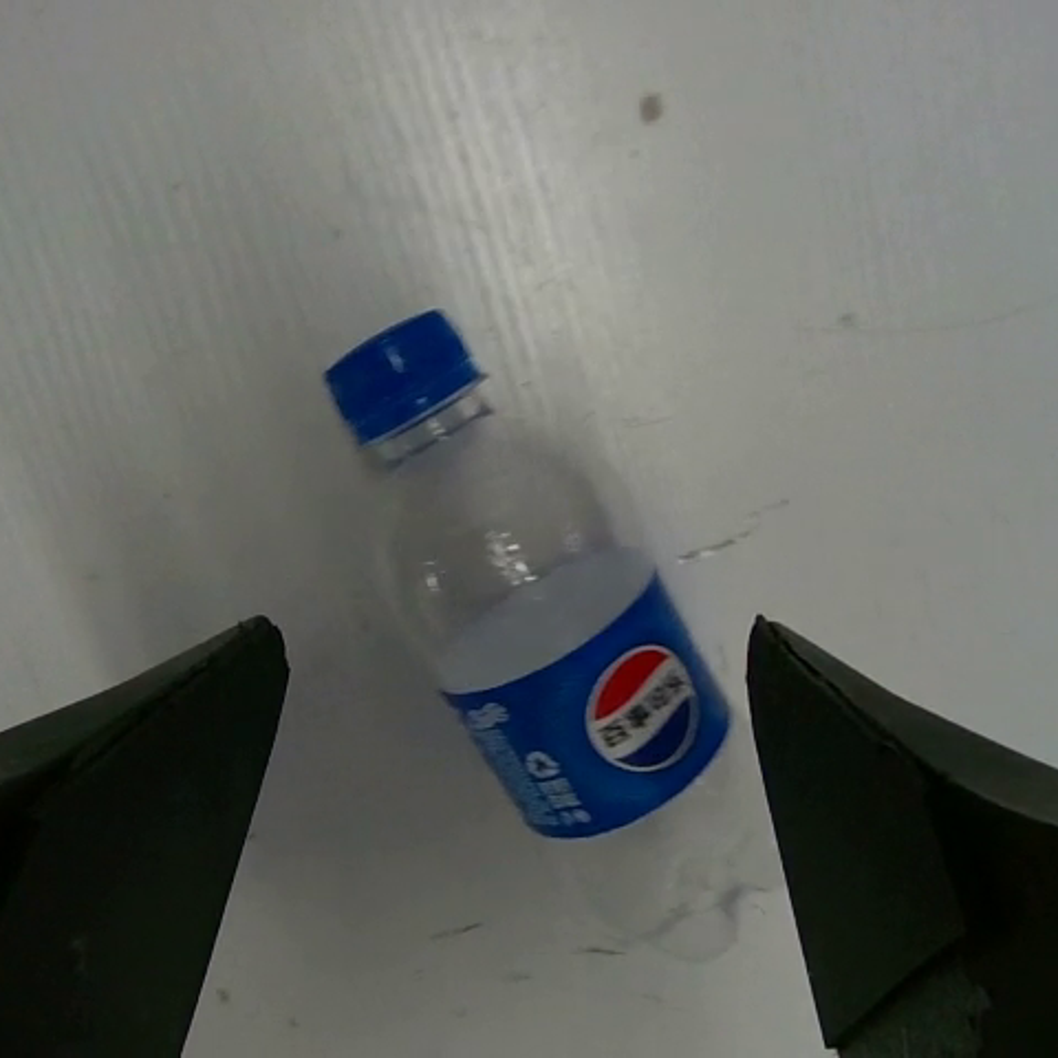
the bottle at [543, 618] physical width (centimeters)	5
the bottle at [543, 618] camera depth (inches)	7
